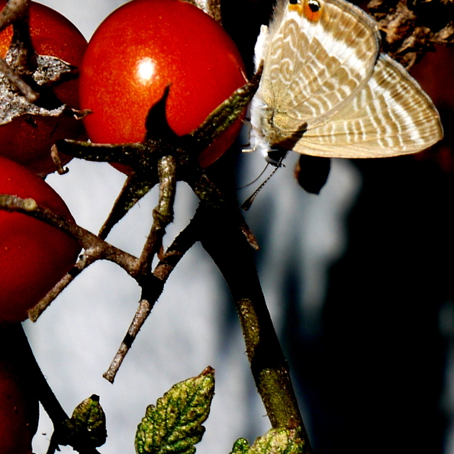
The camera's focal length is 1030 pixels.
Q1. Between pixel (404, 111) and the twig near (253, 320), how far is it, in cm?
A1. I get 2.5 centimeters.

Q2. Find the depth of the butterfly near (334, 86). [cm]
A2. The butterfly near (334, 86) sits about 10.3 centimeters away.

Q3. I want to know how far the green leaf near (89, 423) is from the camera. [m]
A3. The camera is 0.097 meters from the green leaf near (89, 423).

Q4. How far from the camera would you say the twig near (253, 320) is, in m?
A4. Roughly 0.101 meters.

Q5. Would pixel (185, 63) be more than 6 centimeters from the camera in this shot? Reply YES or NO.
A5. YES.

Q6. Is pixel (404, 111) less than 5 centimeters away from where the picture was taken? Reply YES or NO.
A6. NO.

